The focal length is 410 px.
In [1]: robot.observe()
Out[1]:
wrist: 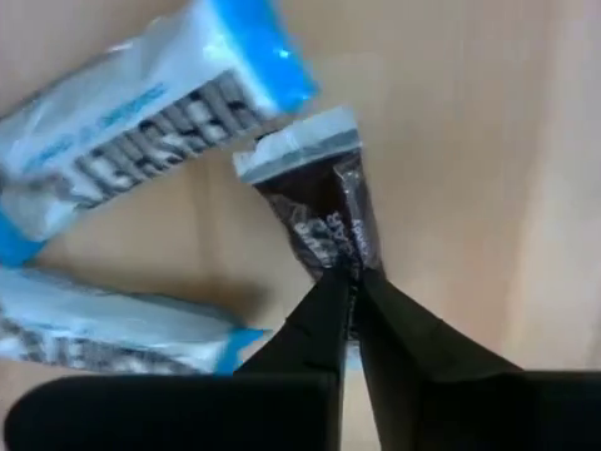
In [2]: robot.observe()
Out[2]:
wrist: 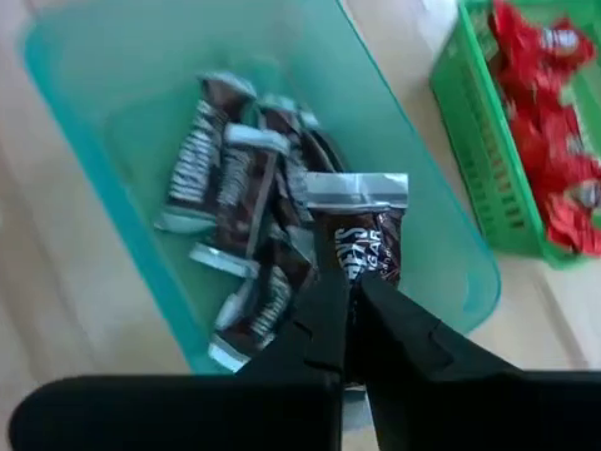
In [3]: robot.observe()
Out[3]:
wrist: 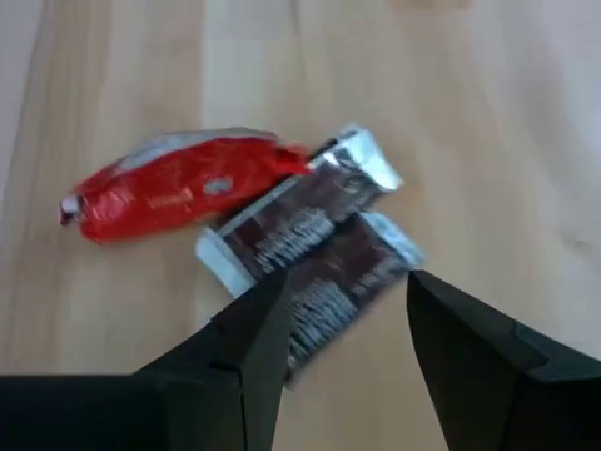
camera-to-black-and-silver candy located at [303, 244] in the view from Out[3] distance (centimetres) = 14.3
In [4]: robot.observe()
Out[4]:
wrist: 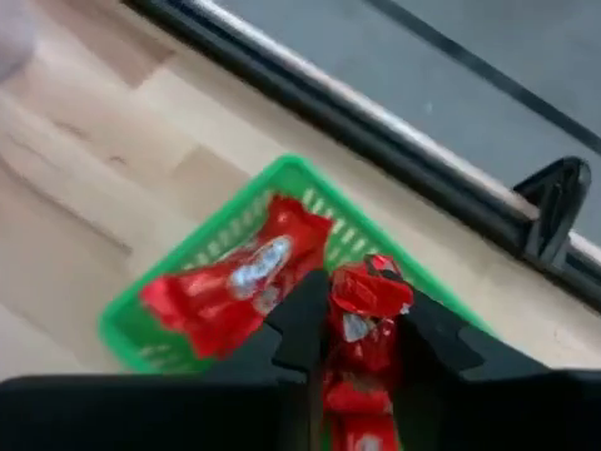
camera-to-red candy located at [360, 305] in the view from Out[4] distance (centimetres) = 8.4
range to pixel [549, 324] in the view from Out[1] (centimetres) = 13.5
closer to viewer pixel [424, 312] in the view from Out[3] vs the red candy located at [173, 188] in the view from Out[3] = pixel [424, 312] in the view from Out[3]
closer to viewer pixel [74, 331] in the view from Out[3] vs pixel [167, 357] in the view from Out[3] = pixel [167, 357] in the view from Out[3]
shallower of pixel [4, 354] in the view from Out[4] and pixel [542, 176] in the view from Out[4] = pixel [4, 354] in the view from Out[4]
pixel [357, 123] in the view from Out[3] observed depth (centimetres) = 17.2
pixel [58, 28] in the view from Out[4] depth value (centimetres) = 26.8
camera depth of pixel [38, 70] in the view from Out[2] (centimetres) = 15.1
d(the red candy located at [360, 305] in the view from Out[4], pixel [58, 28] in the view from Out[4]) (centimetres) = 28.8
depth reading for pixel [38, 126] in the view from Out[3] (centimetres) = 17.2
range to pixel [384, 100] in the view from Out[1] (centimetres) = 10.5
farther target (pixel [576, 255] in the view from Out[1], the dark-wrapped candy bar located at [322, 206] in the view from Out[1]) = pixel [576, 255] in the view from Out[1]
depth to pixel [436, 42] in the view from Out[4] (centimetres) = 115.0
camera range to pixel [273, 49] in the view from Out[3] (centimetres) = 18.8
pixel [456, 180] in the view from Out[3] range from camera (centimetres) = 16.2
